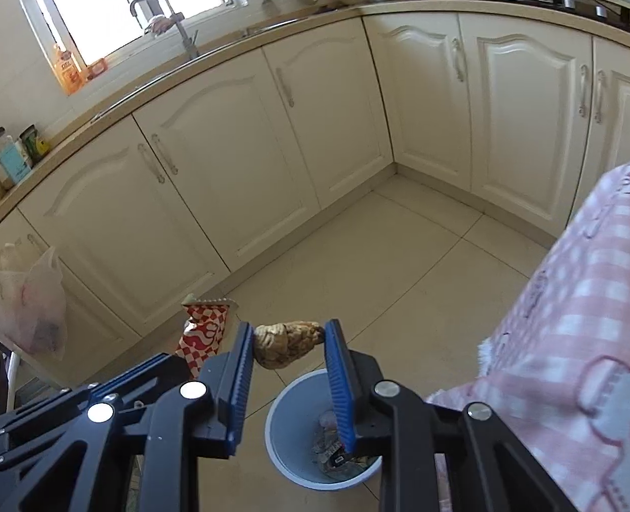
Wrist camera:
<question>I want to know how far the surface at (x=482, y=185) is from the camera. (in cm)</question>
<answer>Around 100cm</answer>
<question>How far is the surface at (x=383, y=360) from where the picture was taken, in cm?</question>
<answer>Around 83cm</answer>
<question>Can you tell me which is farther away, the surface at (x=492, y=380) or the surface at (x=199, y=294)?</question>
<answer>The surface at (x=199, y=294)</answer>
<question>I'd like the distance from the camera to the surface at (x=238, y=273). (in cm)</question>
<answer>Around 114cm</answer>
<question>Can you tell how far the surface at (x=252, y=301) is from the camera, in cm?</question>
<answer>Around 110cm</answer>
